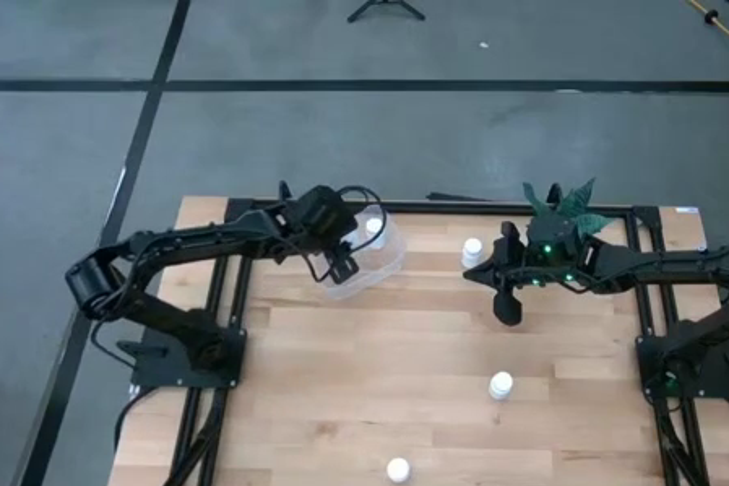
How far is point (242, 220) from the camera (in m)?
0.806
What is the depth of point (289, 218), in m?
0.852
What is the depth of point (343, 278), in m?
0.980
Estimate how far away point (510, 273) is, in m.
0.844
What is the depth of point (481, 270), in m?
0.943
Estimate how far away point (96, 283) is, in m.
0.677
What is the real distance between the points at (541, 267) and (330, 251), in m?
0.397
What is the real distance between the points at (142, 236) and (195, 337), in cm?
25.3
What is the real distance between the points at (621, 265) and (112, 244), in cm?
73.2
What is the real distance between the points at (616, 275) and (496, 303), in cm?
19.7
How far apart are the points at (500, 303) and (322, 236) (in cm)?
34.0
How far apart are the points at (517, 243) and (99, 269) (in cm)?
61.6
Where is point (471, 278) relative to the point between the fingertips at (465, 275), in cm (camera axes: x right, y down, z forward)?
1.1, 0.6, -1.2
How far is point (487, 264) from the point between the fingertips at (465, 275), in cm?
5.2
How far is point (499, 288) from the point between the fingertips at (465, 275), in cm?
8.0
